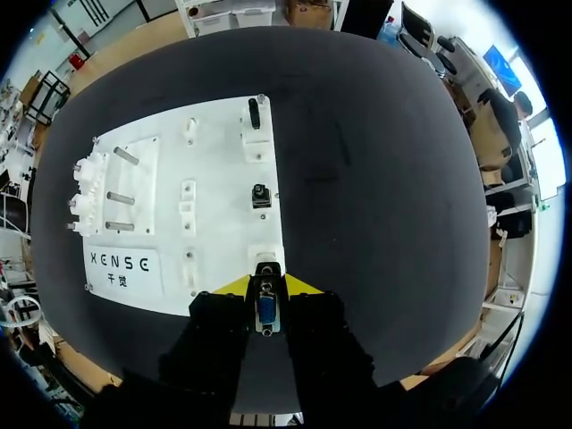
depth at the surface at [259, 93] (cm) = 21.4
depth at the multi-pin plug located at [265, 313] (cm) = 9.3
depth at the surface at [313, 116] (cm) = 21.1
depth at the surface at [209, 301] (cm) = 7.7
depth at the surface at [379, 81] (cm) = 22.8
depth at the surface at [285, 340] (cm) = 17.4
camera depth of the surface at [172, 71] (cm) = 21.9
